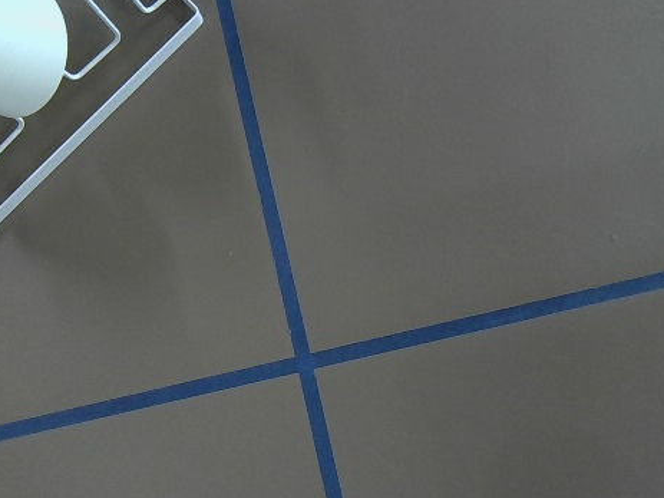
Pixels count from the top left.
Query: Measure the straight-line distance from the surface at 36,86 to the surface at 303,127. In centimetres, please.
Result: It comes to 16.4 centimetres.
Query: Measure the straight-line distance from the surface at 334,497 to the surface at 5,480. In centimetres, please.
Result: It comes to 21.0 centimetres.
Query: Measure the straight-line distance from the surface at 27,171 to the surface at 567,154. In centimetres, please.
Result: It comes to 35.2 centimetres.
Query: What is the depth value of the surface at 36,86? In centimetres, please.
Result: Maybe 34.7 centimetres.
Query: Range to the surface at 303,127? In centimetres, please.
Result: Somewhere near 43.7 centimetres.
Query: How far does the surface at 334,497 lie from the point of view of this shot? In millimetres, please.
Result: Somewhere near 411 millimetres.
